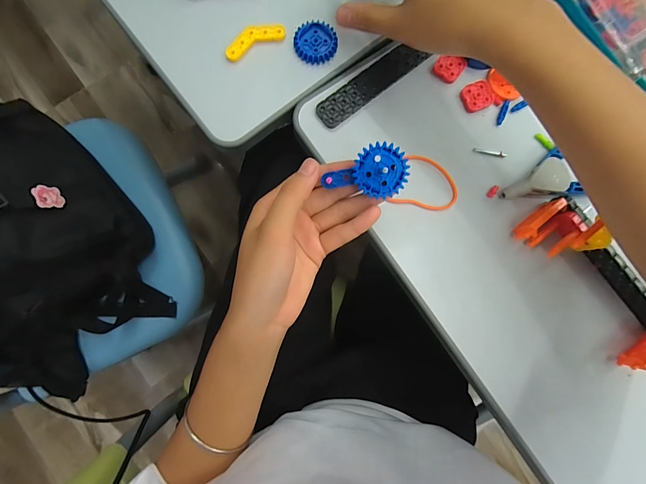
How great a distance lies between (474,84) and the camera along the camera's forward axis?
0.316 meters

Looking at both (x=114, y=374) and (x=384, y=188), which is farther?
(x=114, y=374)

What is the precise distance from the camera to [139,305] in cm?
56.3

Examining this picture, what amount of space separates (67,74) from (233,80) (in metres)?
0.976

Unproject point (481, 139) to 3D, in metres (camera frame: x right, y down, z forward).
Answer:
(0.147, -0.095, 0.317)

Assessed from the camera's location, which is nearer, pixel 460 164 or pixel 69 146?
pixel 460 164

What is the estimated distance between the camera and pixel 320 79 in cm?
32.0

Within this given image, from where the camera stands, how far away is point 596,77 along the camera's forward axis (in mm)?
196

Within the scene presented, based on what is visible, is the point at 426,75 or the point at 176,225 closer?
the point at 426,75

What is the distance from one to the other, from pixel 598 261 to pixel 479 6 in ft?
0.779

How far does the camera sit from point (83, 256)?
0.444m

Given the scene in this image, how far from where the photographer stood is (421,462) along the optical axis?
28.1cm

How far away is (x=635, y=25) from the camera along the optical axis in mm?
296

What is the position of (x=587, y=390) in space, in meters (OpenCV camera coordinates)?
(0.233, 0.131, 0.300)

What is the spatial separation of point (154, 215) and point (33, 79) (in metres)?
0.788

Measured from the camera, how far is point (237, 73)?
32.0 cm

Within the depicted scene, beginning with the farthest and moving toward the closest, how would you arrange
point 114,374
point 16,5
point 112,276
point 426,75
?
point 16,5, point 114,374, point 112,276, point 426,75

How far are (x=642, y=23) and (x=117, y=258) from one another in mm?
632

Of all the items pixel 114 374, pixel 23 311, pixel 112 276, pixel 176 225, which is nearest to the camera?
pixel 23 311

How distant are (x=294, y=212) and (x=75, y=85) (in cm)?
108.4

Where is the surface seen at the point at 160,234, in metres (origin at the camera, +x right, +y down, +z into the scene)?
(-0.275, -0.014, 0.583)

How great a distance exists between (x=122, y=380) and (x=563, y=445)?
1.010 m

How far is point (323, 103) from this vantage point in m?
0.309
